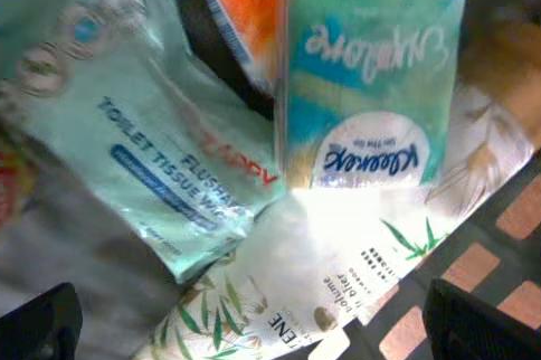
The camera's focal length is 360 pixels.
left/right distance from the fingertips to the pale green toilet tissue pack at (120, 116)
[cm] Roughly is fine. Should be 4 centimetres to the left.
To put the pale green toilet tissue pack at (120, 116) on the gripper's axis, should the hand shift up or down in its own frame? It's up in the gripper's frame.
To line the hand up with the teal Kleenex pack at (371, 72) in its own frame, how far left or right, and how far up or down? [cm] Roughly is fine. You'd move 3 centimetres to the right and 5 centimetres up.
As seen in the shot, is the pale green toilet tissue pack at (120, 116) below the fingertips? No.
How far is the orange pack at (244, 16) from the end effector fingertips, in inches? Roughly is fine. That's about 4 inches.
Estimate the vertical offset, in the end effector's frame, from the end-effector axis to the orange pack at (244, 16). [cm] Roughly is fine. The up/down offset of the orange pack at (244, 16) from the tool axis, in the end effector's frame, is 7 centimetres up.
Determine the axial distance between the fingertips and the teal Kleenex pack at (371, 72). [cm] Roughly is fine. Approximately 3 centimetres.
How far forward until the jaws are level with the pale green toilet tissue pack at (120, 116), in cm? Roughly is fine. 5 centimetres or so.
